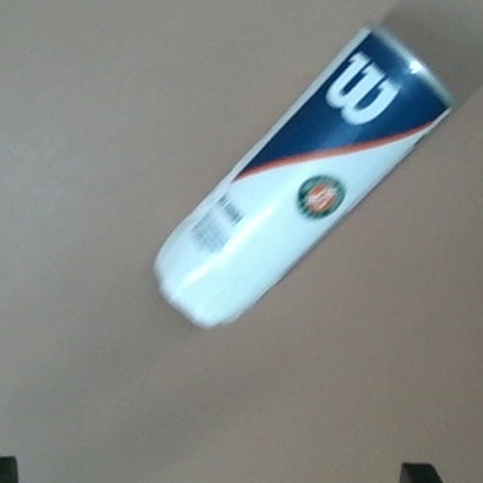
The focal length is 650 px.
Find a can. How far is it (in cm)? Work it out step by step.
Position in the image: (375, 99)
Edge pixels: (172, 303), (417, 58)
Apparent span = √((417 - 172)² + (303 - 58)²) = 346 px
Actual span ≈ 21.1 cm
Distance = focal length × actual span / apparent span = 650 × 21.1 / 346 = 39.6 cm
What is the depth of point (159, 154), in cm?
45.9
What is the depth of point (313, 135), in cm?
37.6
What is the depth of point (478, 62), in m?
0.42
